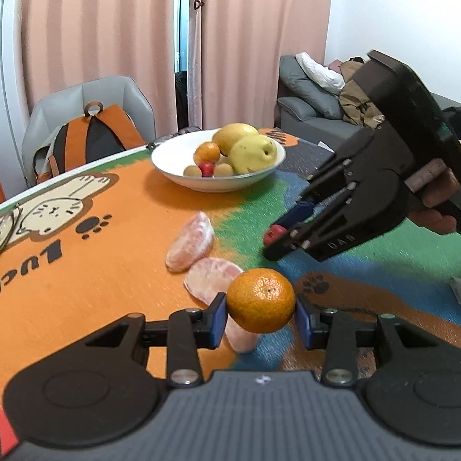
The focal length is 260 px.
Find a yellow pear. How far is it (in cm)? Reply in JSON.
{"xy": [226, 136], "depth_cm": 39.0}
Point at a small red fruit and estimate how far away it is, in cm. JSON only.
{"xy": [206, 168], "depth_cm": 36.2}
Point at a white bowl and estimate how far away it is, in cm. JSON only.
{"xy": [173, 156], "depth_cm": 39.5}
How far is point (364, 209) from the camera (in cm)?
15.7
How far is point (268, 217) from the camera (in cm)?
31.3
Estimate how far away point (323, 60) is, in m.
2.173
